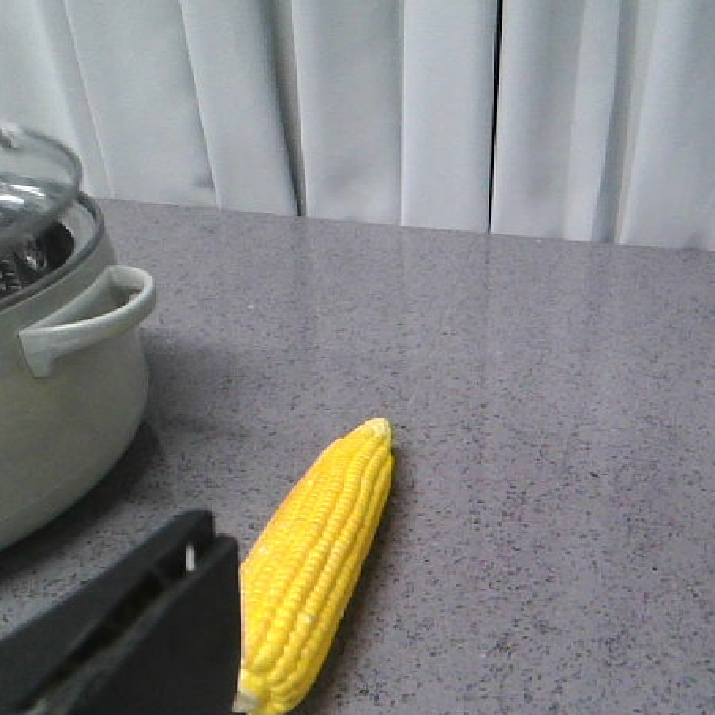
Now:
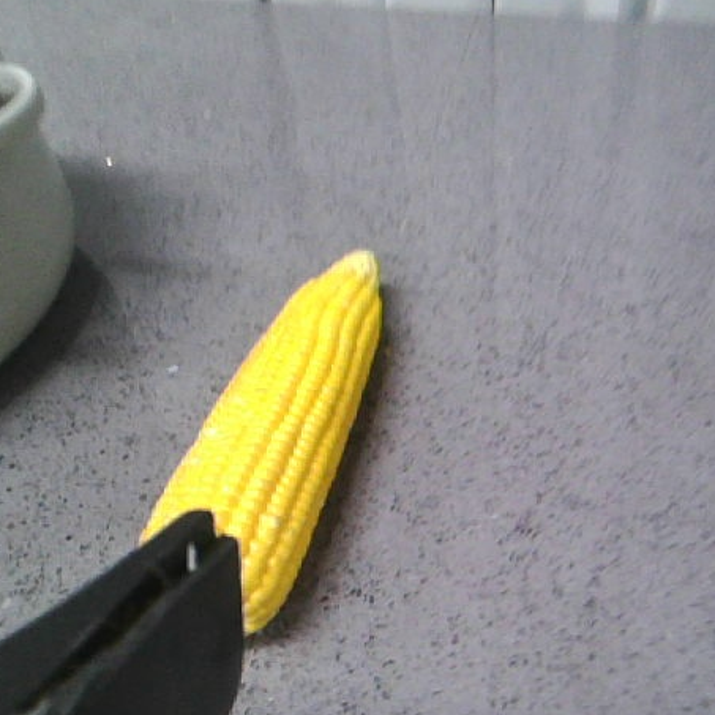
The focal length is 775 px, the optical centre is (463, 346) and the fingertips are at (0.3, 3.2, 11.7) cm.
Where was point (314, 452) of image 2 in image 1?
[339, 570]
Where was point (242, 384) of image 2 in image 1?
[285, 514]
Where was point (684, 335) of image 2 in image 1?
[637, 497]
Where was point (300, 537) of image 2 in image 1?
[326, 636]
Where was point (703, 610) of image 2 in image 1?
out of view
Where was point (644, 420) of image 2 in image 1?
[603, 564]
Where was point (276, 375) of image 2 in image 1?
[312, 508]
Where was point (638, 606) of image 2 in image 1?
[592, 710]
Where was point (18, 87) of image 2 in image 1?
[142, 284]
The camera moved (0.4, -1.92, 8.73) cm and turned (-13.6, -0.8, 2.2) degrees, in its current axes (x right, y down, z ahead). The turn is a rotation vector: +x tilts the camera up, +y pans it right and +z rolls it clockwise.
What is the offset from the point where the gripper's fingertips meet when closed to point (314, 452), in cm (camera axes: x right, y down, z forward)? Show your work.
Same point in image 1: (339, 570)
Lens distortion: small
Corrected for the turn = (339, 570) rotated by (13.6, 0.8, -2.2) degrees = (360, 384)
Shift in y = 384 - 452 = -68 px
Pixels from centre = 384 - 346 = 38 px
Depth = (focal length * move down - pixels from centre * move ahead) / shift = (775 * (-1.92) - 38 * 8.73) / (-68) = (-1488 - 331.74) / (-68) = -1819.74 / (-68) = 26.8 cm
Right of the camera = (x - centre x) * depth / focal length = (314 - 463) * 26.8 / 775 = -5.2 cm
Down from the camera = (y - centre y) * depth / focal length = (452 - 346) * 26.8 / 775 = 3.7 cm
From the fingertips = (right, down, depth) - fingertips = (-5.2, 3.7, 26.8) - (0.3, 3.2, 11.7) = (-5.5, 0.5, 15.1) cm
Would the fingertips close on that exact spot? no
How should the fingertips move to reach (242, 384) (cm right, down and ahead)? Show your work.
Same point in image 1: (285, 514)
Lens distortion: small
Corrected for the turn = (285, 514) rotated by (13.6, 0.8, -2.2) degrees = (303, 334)
Shift in x = 303 - 242 = 61 px
Pixels from centre = 303 - 463 = -160 px
Depth = (focal length * move right - pixels from centre * move ahead) / shift = (775 * 0.4 - (-160) * 8.73) / 61 = (310 - (-1396.8)) / 61 = 1706.8 / 61 = 28.0 cm
Right of the camera = (x - centre x) * depth / focal length = (242 - 463) * 28.0 / 775 = -8.0 cm
Down from the camera = (y - centre y) * depth / focal length = (384 - 346) * 28.0 / 775 = 1.4 cm
From the fingertips = (right, down, depth) - fingertips = (-8.0, 1.4, 28.0) - (0.3, 3.2, 11.7) = (-8.3, -1.8, 16.3) cm
Would the fingertips close on that exact spot? no
